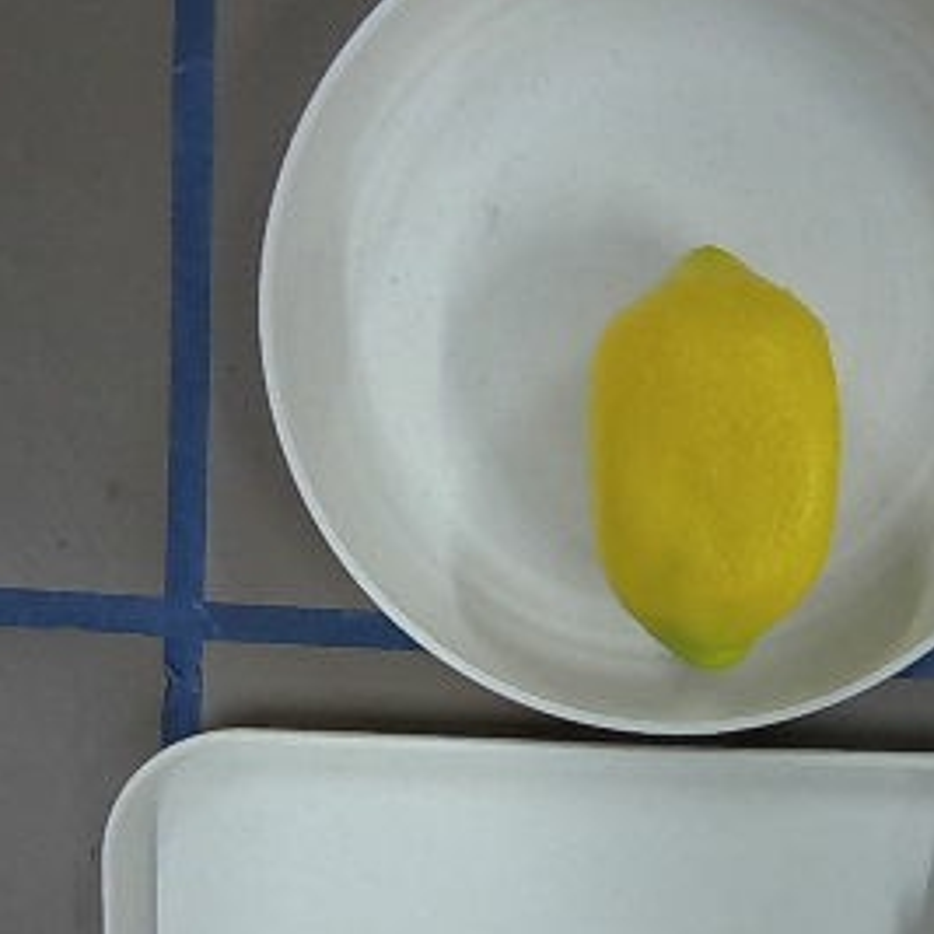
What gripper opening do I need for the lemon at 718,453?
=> approximately 5.5cm
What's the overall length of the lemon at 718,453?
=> approximately 9.8cm
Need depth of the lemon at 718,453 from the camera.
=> approximately 35.3cm
